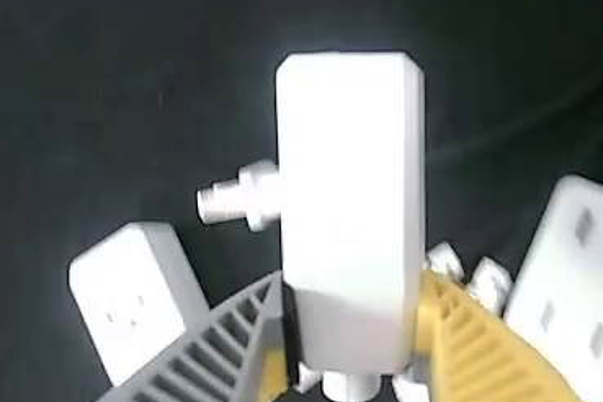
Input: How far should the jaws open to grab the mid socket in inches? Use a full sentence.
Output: Side to side, the width of the mid socket is about 0.9 inches.
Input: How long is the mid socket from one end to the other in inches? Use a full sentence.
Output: The overall length of the mid socket works out to 2.1 inches.
